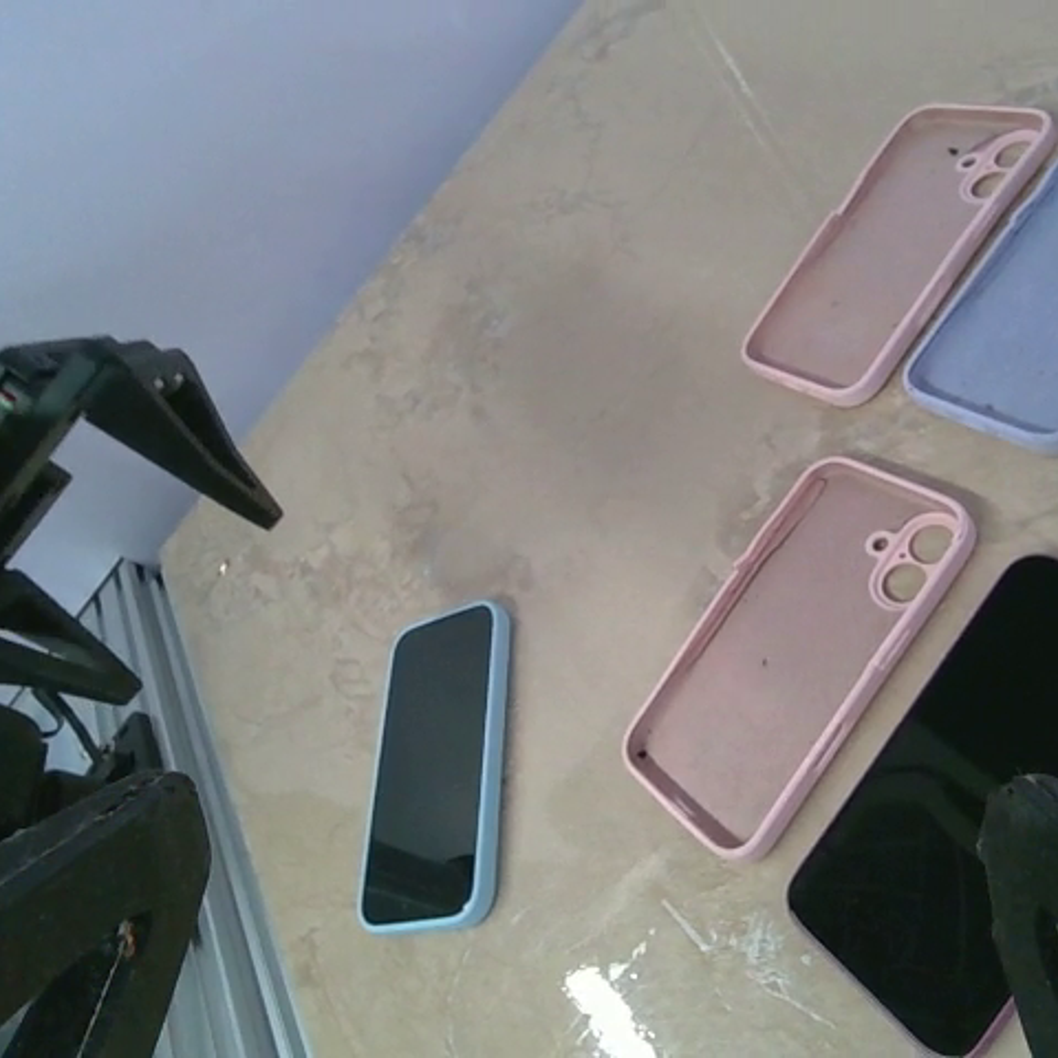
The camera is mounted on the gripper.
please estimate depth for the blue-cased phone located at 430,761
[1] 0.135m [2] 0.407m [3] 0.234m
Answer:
[2]
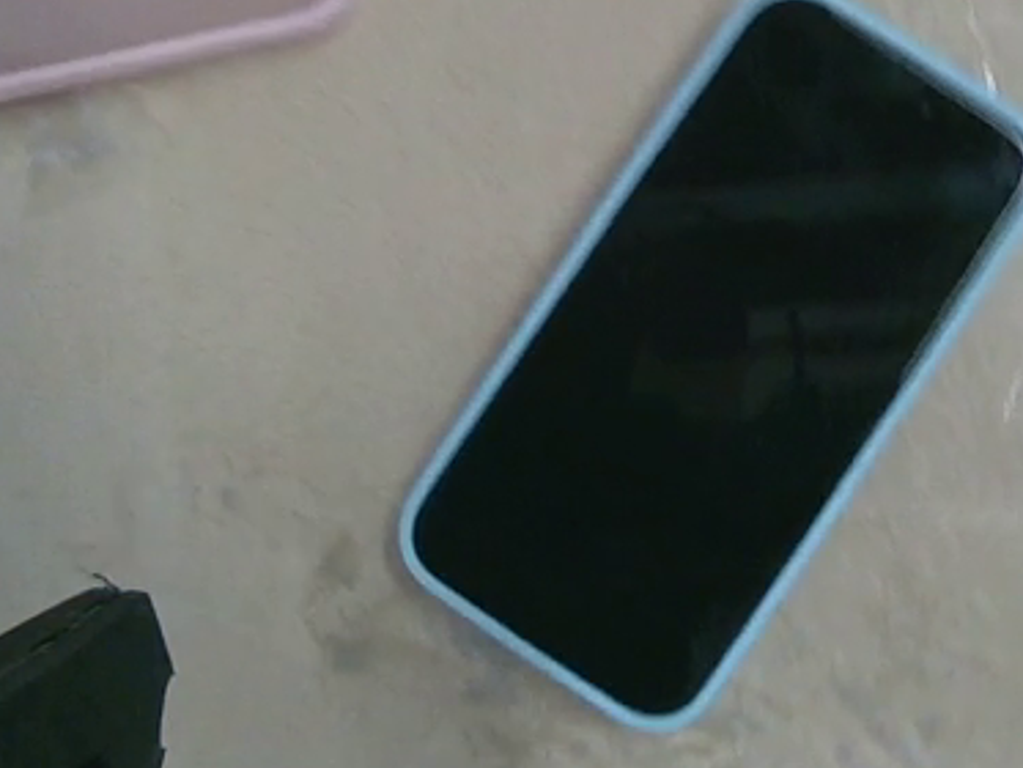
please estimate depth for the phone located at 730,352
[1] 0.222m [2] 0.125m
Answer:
[1]
